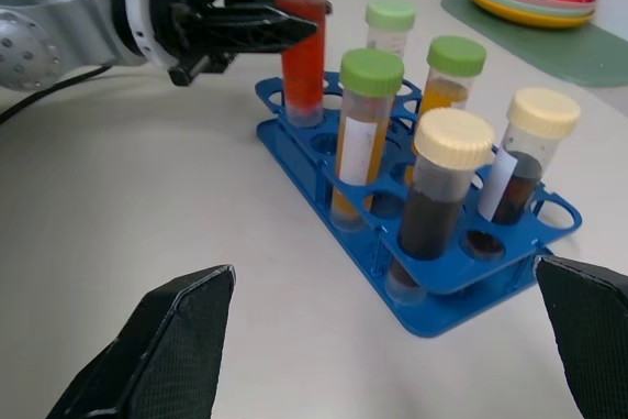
In a coordinate system for this image where y increases upward, would the cream cap located at (455,139) get a higher y value than the green cap located at (371,73)?

no

From the middle of the image, which direction, right or left, should a sideways sweep go so that it reaches the border having never met the cream cap located at (455,139)?

left

